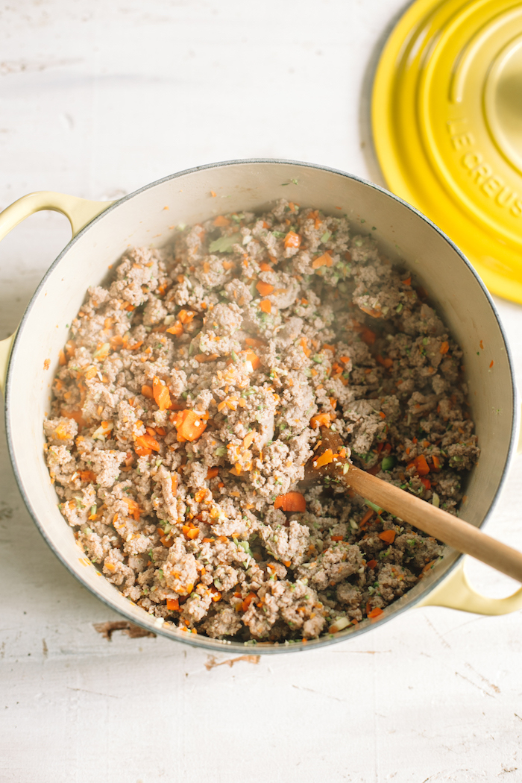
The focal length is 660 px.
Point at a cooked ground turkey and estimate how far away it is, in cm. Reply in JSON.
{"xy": [250, 422], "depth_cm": 32.0}
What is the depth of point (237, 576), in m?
0.31
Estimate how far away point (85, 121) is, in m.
0.39
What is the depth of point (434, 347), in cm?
34.5
